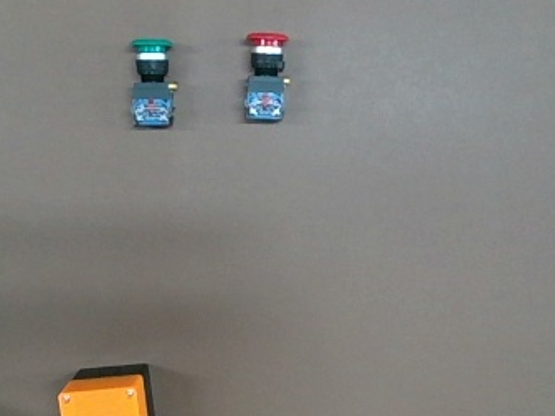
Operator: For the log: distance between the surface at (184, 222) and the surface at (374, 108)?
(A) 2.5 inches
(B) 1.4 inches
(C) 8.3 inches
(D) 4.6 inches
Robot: (C)
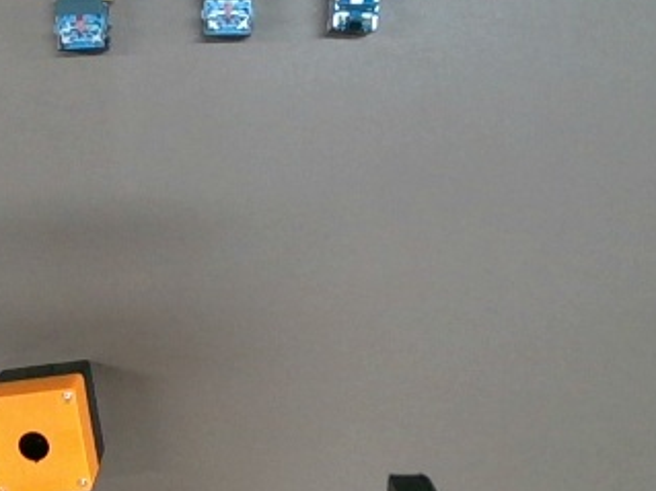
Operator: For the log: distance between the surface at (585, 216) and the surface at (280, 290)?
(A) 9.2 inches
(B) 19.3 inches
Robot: (A)
